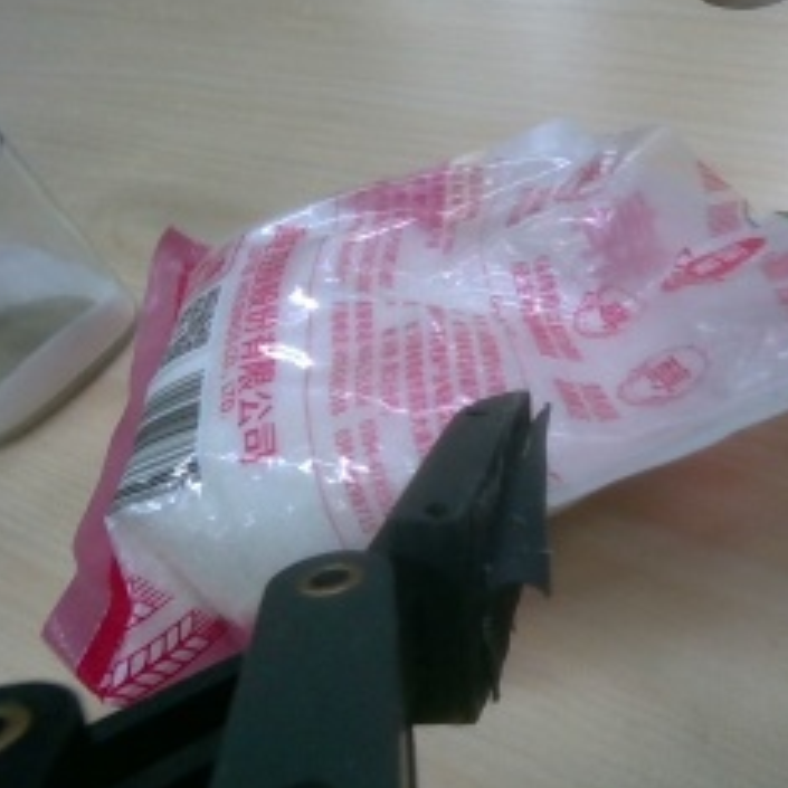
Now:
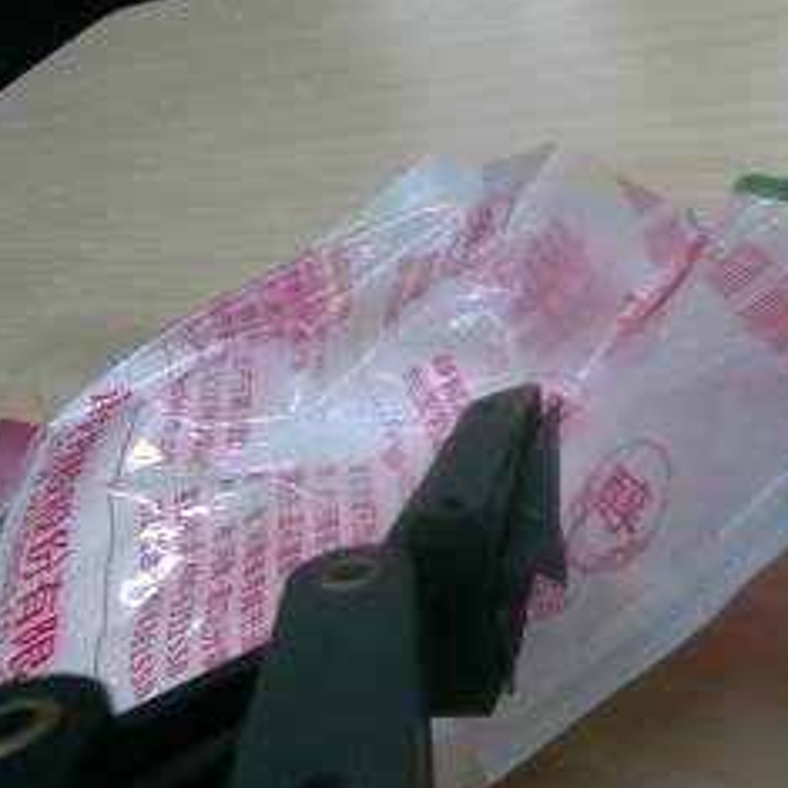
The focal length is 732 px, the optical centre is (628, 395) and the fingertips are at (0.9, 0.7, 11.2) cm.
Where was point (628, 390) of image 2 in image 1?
[681, 313]
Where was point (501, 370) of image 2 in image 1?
[583, 275]
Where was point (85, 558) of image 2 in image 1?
[291, 327]
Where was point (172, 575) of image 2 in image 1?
[353, 350]
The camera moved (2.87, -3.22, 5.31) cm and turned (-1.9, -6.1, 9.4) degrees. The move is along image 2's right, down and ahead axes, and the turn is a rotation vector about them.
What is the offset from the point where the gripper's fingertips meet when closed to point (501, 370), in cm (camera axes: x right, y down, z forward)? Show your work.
Match in image 1: (583, 275)
Lens distortion: small
Without the rotation = (583, 275) rotated by (1.9, 6.1, -9.4) degrees = (640, 253)
Disparity in x = 640 - 501 = 139 px
Pixels from centre = 640 - 628 = 12 px
Depth = (focal length · move right - pixels from centre · move ahead) / disparity = (732 · 2.87 - 12 · 5.31) / 139 = (2100.84 - 63.72) / 139 = 2037.12 / 139 = 14.7 cm
Right of the camera = (x - centre x) · depth / focal length = (501 - 628) · 14.7 / 732 = -2.6 cm
Down from the camera = (y - centre y) · depth / focal length = (370 - 395) · 14.7 / 732 = -0.5 cm
Offset = (right, down, depth) - fingertips = (-2.6, -0.5, 14.7) - (0.9, 0.7, 11.2) = (-3.5, -1.2, 3.5) cm
If I closed now, would that point be between the fingertips? no
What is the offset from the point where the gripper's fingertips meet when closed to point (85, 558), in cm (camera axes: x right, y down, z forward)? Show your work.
Match in image 1: (291, 327)
Lens distortion: small
Without the rotation = (291, 327) rotated by (1.9, 6.1, -9.4) degrees = (372, 354)
Disparity in x = 372 - 85 = 287 px
Pixels from centre = 372 - 628 = -256 px
Depth = (focal length · move right - pixels from centre · move ahead) / disparity = (732 · 2.87 - (-256) · 5.31) / 287 = (2100.84 - (-1359.36)) / 287 = 3460.2 / 287 = 12.1 cm
Right of the camera = (x - centre x) · depth / focal length = (85 - 628) · 12.1 / 732 = -9.0 cm
Down from the camera = (y - centre y) · depth / focal length = (558 - 395) · 12.1 / 732 = 2.7 cm
Offset = (right, down, depth) - fingertips = (-9.0, 2.7, 12.1) - (0.9, 0.7, 11.2) = (-9.9, 2.0, 0.9) cm
If I closed now, would that point be between the fingertips? no
